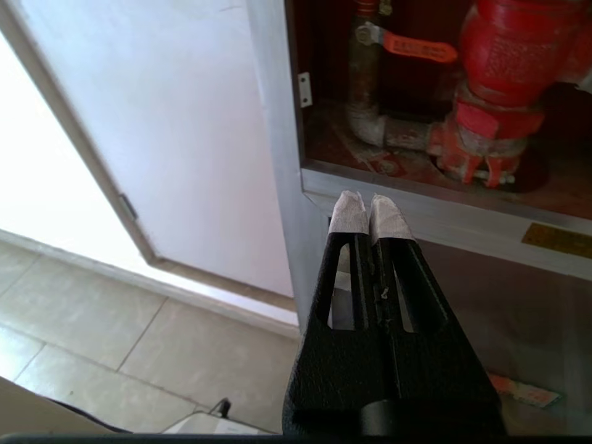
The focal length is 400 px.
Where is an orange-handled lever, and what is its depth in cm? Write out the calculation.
Location: (436, 51)
Opposite edges: (356, 31), (456, 58)
Apparent size = sqrt((456 - 356)**2 + (58 - 31)**2) = 104 px
Actual size ~ 10.6 cm
Distance = focal length * actual size / apparent size = 400 * 10.6 / 104 = 40.8 cm
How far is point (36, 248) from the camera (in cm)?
156.6
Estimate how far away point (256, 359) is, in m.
1.323
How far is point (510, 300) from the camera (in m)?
0.534
